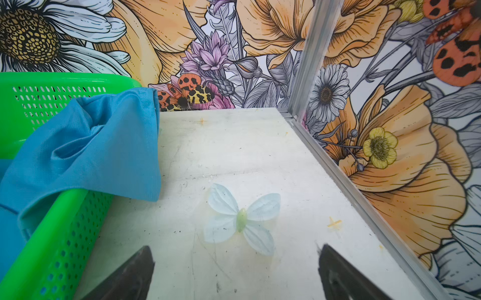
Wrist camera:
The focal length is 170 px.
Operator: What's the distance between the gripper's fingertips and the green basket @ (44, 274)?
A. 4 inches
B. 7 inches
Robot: A
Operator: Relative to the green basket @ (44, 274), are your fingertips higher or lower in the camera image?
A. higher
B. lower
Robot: A
